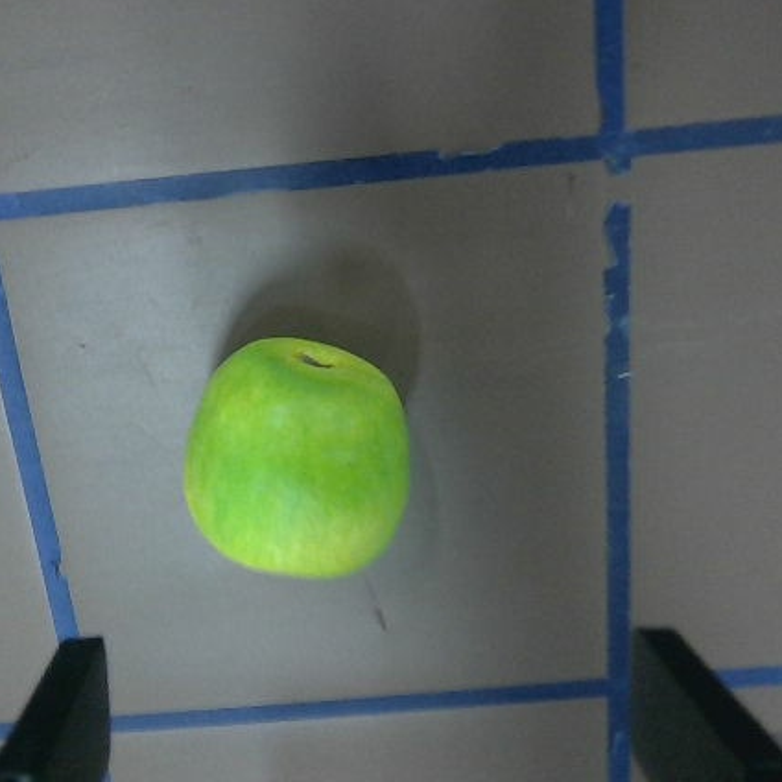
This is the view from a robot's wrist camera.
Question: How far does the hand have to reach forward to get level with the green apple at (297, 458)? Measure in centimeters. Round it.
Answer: 11 cm

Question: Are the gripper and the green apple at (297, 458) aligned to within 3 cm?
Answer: Yes

